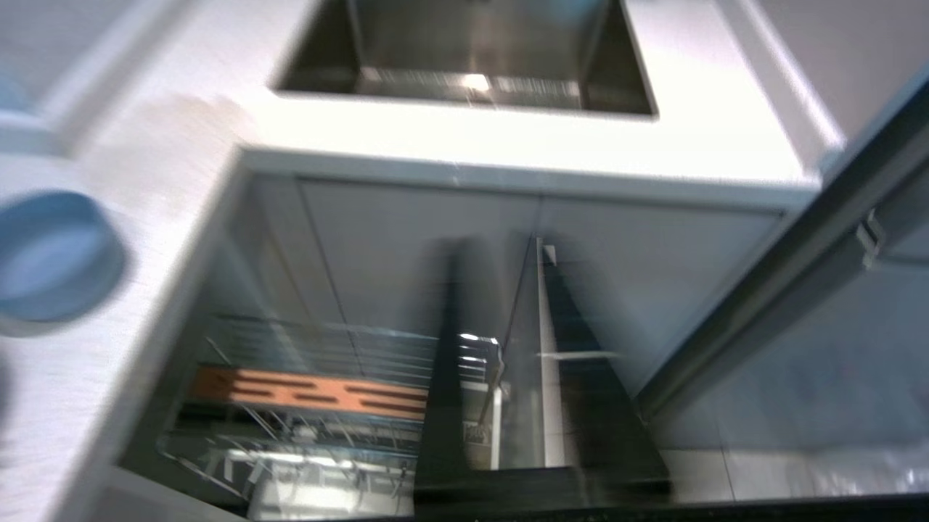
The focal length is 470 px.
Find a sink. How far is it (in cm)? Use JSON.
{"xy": [471, 57], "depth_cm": 100.0}
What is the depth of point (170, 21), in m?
0.68
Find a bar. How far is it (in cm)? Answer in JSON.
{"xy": [311, 388], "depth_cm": 65.2}
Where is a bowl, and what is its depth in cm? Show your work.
Pixel: (50, 258)
Edge pixels: (63, 190), (63, 322)
Size in the image = 322 - 190 = 132 px
Physical size ≈ 11.5 cm
Depth = focal length * physical size / size in the image = 470 * 11.5 / 132 = 40.9 cm
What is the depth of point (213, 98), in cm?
60.1
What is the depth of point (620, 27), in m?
0.79
